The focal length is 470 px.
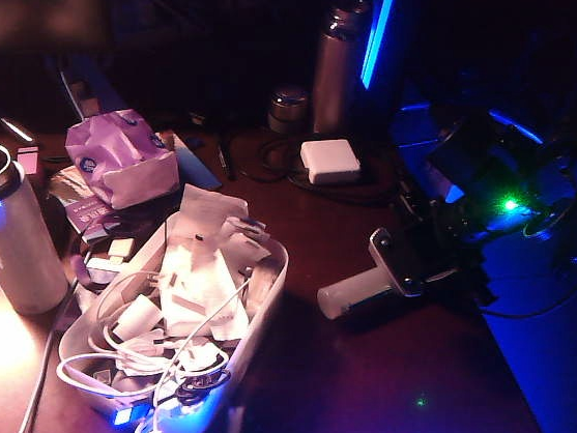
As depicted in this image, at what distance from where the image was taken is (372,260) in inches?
25.07

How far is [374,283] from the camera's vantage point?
51.0cm

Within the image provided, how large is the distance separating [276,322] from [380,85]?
0.711 meters

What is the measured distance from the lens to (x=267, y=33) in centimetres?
103.1

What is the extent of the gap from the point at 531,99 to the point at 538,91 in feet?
0.141

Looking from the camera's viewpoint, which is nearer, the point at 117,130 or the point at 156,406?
the point at 156,406

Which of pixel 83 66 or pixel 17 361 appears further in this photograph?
pixel 83 66

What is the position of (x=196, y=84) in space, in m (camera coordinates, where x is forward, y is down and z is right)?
(0.867, -0.243, -0.170)

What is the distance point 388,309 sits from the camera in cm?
58.6

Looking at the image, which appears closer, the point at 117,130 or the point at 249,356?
the point at 249,356

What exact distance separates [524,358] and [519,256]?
443mm

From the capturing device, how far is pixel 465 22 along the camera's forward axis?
1.706 meters

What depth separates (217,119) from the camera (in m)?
0.802

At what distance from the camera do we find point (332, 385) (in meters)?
0.510

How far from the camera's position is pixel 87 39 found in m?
0.652

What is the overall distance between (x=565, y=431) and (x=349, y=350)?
1173 mm

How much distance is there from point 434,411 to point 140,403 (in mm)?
306

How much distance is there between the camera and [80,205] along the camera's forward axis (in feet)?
2.099

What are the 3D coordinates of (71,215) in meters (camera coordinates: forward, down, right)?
(0.625, -0.001, -0.289)

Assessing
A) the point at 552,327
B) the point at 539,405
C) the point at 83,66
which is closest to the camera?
the point at 83,66

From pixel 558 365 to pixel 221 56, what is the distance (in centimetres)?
137.6

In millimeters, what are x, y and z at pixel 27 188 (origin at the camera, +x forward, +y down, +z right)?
(443, -27, -246)

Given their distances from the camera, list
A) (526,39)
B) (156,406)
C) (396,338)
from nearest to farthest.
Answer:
1. (156,406)
2. (396,338)
3. (526,39)
